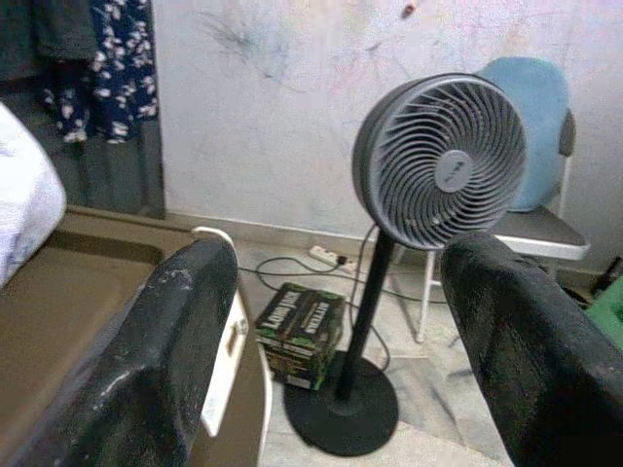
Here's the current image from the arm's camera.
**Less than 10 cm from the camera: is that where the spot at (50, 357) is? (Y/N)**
N

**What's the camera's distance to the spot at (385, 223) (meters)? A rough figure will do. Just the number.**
0.58

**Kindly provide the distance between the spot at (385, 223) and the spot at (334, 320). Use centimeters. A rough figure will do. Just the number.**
48

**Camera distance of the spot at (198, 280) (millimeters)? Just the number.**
73

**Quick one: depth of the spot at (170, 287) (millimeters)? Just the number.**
68

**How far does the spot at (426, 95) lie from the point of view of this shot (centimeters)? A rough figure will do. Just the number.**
54

